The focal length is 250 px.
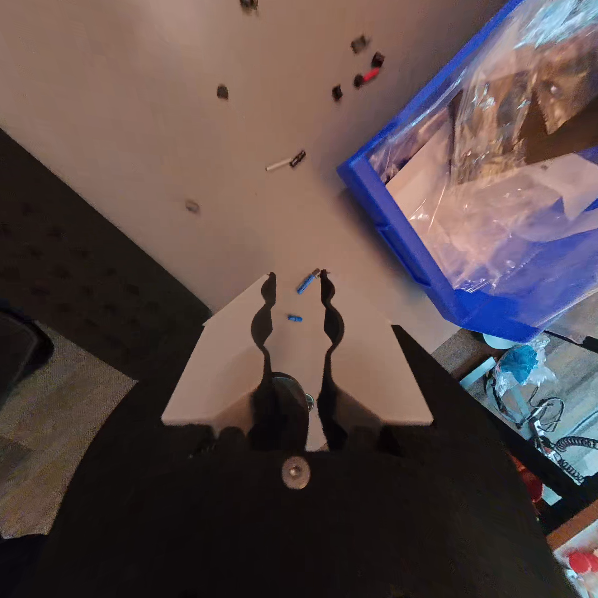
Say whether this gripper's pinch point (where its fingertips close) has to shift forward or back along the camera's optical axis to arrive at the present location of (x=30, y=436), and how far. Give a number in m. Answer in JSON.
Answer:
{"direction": "forward", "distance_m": 0.836}

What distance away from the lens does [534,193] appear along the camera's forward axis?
231 millimetres

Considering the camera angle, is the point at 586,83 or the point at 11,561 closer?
the point at 11,561

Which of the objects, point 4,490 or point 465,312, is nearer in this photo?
point 465,312

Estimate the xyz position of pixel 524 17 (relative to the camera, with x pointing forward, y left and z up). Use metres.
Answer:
(0.176, -0.158, 0.198)

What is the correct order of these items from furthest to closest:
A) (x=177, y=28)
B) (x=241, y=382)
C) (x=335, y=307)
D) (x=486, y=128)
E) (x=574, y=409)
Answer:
1. (x=574, y=409)
2. (x=486, y=128)
3. (x=177, y=28)
4. (x=335, y=307)
5. (x=241, y=382)

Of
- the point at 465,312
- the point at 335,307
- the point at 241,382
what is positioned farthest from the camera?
the point at 465,312

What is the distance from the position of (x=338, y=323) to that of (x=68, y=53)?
0.26 m

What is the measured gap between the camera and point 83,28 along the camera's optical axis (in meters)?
0.17

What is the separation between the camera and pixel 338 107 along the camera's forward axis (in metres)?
0.22

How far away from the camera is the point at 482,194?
9.15 inches

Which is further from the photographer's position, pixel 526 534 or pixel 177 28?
pixel 177 28

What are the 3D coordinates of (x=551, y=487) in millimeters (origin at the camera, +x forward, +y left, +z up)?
(920, -926, -692)

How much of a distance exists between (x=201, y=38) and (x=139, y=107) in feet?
0.23

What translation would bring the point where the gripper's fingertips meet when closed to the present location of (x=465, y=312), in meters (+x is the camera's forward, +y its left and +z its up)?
(0.105, -0.171, -0.029)

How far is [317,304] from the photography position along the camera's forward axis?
273 mm

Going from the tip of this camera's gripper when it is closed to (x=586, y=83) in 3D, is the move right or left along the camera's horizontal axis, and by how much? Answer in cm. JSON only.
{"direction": "right", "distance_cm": 23.7}

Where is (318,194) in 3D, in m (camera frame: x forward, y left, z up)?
(0.238, -0.018, 0.099)

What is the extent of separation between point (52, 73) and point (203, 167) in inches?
4.26

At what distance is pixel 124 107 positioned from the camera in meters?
0.19

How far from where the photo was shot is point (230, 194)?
8.74 inches

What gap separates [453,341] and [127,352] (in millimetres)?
1487

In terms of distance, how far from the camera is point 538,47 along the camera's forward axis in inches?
7.76

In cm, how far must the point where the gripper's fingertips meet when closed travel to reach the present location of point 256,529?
12.3

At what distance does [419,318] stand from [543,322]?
116 mm

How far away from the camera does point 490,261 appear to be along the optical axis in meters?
0.25

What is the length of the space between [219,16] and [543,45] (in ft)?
0.82
